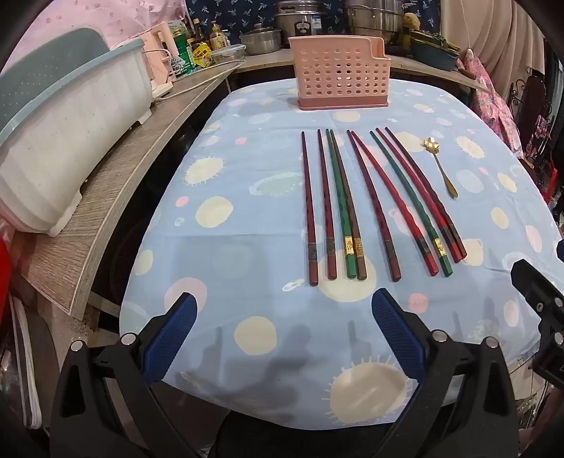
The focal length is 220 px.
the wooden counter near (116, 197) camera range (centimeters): 20.2
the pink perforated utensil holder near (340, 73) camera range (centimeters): 30.5
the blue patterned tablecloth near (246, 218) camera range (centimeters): 23.6
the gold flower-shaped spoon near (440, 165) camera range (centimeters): 24.1
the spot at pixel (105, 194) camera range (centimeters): 21.3
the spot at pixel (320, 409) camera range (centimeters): 11.9
